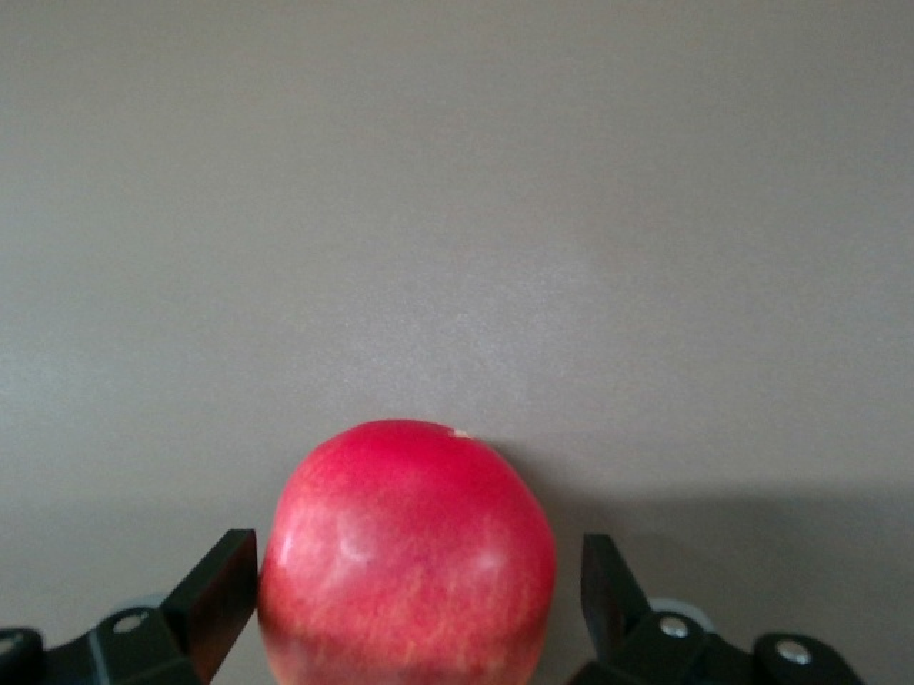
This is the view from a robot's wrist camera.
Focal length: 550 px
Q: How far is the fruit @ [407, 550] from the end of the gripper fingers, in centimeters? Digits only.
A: 5.0
